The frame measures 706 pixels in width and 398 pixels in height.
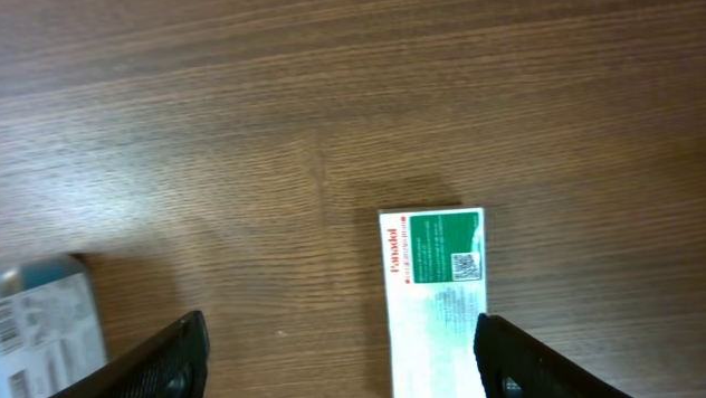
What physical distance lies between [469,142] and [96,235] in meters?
0.225

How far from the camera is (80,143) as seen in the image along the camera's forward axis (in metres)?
0.210

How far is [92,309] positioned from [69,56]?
5.81 inches

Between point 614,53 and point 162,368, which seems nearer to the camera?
point 162,368

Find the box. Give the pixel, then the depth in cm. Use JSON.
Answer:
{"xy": [436, 297], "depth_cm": 18.3}

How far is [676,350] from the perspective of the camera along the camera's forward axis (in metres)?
0.208

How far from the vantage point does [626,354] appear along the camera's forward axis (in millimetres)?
209

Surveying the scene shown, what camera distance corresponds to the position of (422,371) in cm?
18.8

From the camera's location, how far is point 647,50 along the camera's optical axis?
0.659 feet

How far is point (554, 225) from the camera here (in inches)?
8.11

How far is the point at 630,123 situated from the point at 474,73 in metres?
0.093

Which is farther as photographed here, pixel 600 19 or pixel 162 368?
pixel 600 19

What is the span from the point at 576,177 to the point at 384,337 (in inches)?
5.62

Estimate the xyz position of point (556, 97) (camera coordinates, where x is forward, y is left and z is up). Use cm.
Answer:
(20.3, -11.5, 5.7)

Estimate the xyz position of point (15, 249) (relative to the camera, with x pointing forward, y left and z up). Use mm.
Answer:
(214, 203, -31)

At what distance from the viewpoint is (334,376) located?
213 millimetres

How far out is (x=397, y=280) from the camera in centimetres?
18.3

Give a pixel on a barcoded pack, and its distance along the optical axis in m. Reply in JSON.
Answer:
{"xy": [47, 322], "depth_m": 0.177}
